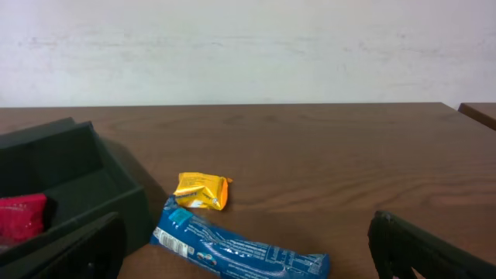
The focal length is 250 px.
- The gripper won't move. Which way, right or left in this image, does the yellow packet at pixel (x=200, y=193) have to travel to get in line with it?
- right
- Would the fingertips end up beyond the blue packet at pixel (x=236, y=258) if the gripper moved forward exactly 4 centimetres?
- no
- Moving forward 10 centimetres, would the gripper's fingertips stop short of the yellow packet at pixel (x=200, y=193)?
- yes
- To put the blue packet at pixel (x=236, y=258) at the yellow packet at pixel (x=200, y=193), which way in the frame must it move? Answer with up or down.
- up
